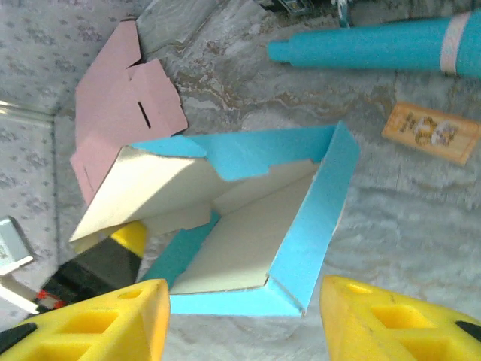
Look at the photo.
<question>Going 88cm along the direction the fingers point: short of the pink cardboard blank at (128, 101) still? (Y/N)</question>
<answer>N</answer>
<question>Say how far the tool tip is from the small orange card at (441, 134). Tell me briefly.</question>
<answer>The fingertips are 19.6cm from the small orange card at (441, 134).</answer>
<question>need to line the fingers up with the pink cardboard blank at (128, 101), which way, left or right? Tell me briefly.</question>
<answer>It's left for the pink cardboard blank at (128, 101).</answer>
